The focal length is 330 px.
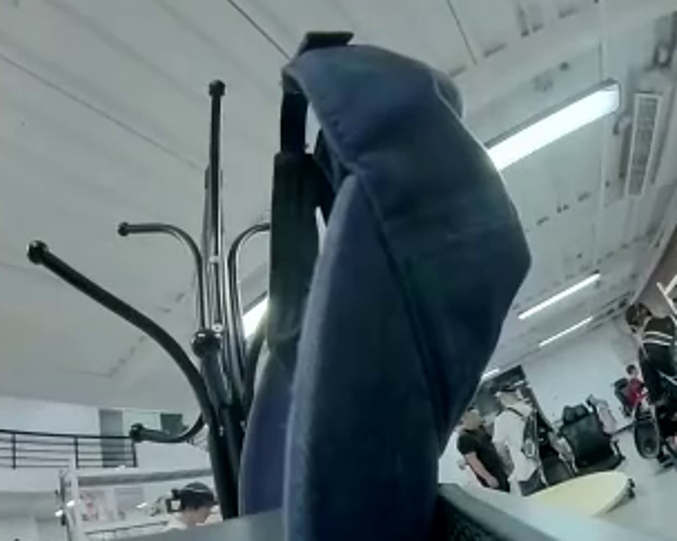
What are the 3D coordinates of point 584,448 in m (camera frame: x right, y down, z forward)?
(2.712, 1.988, 2.775)

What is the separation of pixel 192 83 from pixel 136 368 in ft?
8.376

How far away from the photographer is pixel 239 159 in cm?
185.3

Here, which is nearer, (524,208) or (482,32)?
(482,32)

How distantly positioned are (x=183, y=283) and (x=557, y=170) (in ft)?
9.864

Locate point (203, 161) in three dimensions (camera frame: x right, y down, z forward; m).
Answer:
(-0.716, -0.576, 1.807)

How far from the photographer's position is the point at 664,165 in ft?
6.356

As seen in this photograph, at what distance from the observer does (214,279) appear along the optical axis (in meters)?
0.403

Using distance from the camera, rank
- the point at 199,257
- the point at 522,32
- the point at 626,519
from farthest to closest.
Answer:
1. the point at 626,519
2. the point at 522,32
3. the point at 199,257

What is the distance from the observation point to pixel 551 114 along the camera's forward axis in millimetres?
1444

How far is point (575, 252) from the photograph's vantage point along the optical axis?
11.561 feet

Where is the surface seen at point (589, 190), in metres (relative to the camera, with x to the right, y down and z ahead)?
(2.240, -0.839, 2.564)

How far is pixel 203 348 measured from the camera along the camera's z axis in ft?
0.791

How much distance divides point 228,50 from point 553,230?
3.162 m

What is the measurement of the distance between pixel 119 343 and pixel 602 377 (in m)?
6.434

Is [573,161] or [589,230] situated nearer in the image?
[573,161]

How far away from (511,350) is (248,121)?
16.102 feet

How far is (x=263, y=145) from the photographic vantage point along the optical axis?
1816 mm

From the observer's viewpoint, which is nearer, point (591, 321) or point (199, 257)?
point (199, 257)

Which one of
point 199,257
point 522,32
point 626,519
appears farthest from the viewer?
point 626,519

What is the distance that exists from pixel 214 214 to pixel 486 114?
1935 mm

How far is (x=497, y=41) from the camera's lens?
1.485 meters

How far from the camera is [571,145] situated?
211.5 centimetres
